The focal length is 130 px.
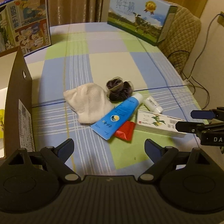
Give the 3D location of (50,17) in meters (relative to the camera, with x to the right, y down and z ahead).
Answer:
(-0.693, -1.065, 1.027)

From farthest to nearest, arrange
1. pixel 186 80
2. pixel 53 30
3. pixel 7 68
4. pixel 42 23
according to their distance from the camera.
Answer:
pixel 186 80 > pixel 53 30 > pixel 42 23 > pixel 7 68

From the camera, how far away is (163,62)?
42.8cm

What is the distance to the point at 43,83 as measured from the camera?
0.304 m

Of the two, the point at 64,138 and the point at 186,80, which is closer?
the point at 64,138

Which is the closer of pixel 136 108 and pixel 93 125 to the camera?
pixel 93 125

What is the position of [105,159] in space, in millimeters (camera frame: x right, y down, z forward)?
(-12, 92, 236)

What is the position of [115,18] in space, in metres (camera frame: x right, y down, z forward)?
(0.019, -0.437, 0.484)

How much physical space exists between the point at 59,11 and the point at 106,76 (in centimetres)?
129.2

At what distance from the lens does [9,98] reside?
5.84 inches

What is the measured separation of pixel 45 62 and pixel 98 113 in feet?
0.832

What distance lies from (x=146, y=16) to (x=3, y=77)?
0.540 metres

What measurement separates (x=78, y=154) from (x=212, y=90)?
0.875 meters

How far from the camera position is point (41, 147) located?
0.742ft

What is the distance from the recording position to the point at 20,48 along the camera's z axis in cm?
20.7

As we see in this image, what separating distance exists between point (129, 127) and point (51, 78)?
9.46 inches

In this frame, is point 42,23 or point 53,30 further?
point 53,30

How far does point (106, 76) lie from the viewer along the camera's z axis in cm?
34.6

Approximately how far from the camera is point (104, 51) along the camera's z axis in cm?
40.5

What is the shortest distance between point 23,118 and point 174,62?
94.5cm

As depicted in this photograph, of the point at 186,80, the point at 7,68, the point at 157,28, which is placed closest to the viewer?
the point at 7,68

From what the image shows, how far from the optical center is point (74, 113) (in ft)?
0.909

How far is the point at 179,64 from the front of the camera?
0.830 m
